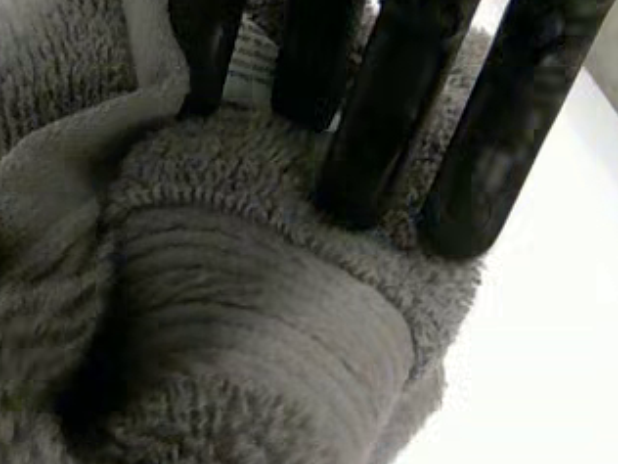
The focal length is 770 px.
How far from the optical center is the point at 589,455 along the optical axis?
425mm

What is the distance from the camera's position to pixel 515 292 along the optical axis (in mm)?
451

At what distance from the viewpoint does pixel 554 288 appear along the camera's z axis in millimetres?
478

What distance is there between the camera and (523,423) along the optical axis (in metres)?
0.402

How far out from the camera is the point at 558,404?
0.429 m

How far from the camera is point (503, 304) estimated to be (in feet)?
1.440
